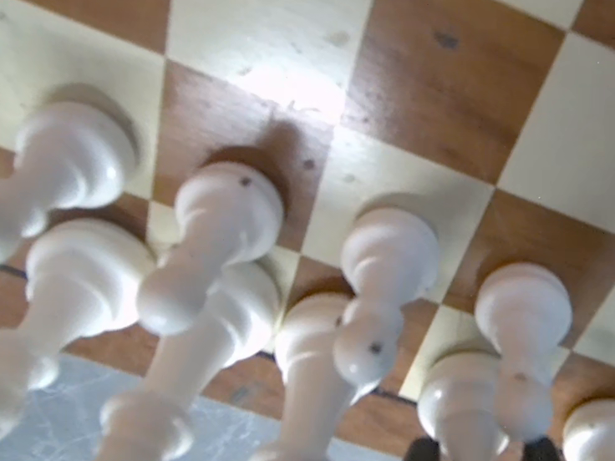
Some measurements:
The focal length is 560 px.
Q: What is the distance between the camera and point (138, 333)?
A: 126 millimetres
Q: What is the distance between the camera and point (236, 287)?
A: 102 millimetres
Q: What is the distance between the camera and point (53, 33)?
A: 91 millimetres
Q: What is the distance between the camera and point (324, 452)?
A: 92 millimetres
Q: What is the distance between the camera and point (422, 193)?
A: 87 millimetres
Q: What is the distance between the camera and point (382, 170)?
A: 87 millimetres
